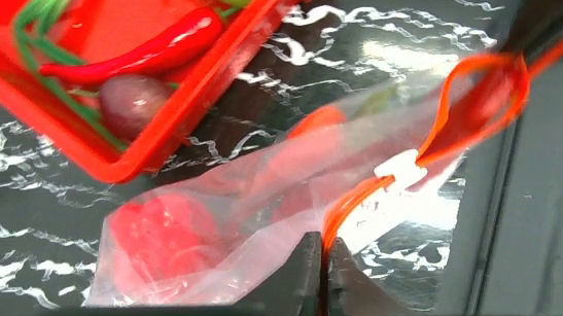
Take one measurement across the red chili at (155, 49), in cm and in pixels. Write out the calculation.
True size ≈ 14.1 cm
Endpoints: (67, 81), (223, 25)
Size in pixels = √((223 - 67)² + (81 - 25)²) = 166 px
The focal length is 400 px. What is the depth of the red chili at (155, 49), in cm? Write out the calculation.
Distance from the camera = focal length · true size / size in pixels = 400 · 14.1 / 166 = 34.0 cm
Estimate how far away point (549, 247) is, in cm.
36.6
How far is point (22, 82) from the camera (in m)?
0.329
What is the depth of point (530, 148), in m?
0.376
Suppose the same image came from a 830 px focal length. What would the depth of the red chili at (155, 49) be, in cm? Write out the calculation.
Distance from the camera = focal length · true size / size in pixels = 830 · 14.1 / 166 = 70.5 cm
